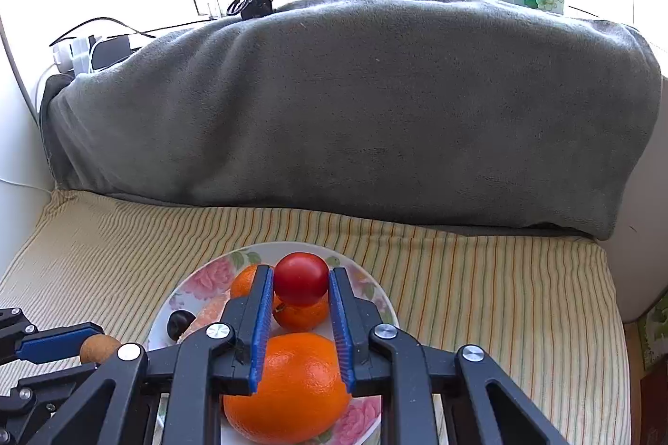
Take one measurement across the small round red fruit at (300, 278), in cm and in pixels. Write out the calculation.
Physical span: about 2.3 cm
Edges: (299, 306), (302, 252)
Span in the image = sqrt((302 - 299)^2 + (306 - 252)^2) = 54 px
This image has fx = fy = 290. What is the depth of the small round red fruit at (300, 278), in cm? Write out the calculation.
Distance from the camera = focal length * physical span / span in the image = 290 * 2.3 / 54 = 12.4 cm
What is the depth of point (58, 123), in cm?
34.5
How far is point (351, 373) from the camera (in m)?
0.068
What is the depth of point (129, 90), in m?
0.227
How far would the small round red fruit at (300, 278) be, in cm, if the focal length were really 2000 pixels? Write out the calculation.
Distance from the camera = focal length * physical span / span in the image = 2000 * 2.3 / 54 = 85.2 cm
